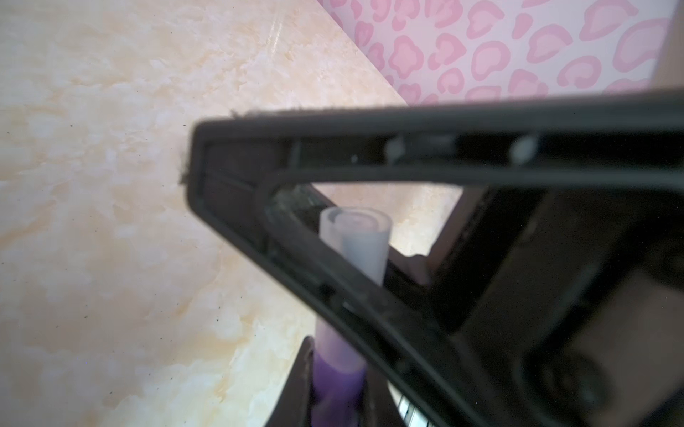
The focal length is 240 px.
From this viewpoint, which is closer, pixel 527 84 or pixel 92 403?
pixel 92 403

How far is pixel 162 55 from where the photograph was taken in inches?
12.58

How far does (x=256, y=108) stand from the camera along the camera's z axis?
358 mm

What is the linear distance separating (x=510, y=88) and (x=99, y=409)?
760mm

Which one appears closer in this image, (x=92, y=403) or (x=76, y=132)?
(x=92, y=403)

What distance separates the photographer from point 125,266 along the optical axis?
211 mm

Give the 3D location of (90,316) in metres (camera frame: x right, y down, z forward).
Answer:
(-0.190, 0.076, 0.187)

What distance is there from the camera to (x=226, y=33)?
39.7 centimetres

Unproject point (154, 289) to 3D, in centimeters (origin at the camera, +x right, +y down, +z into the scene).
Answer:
(-15.9, 6.4, 21.3)

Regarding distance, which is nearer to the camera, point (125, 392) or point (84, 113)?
point (125, 392)

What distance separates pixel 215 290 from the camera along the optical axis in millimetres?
235

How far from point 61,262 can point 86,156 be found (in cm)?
9.8

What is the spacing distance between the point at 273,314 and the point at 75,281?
16.3 cm

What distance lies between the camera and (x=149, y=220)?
0.767 ft

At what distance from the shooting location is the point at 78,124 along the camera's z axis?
24.0cm

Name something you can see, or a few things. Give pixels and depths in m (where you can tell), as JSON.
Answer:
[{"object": "clear cap", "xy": [361, 240]}, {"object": "purple pen", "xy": [333, 355], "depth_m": 0.064}]

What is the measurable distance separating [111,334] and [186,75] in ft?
0.98

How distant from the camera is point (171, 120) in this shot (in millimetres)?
287
